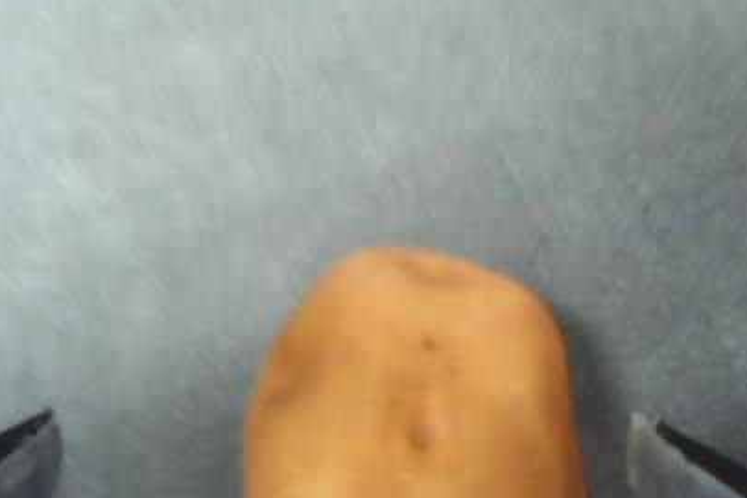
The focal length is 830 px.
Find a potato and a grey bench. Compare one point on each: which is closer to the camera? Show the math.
Potato: at (412, 469), depth ~ 12.6 cm
Grey bench: at (218, 76), depth ~ 21.2 cm
Compare the depths: 12.6 < 21.2
Closer to the camera: potato
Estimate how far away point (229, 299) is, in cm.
19.5
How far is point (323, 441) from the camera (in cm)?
13.1
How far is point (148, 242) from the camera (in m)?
0.202
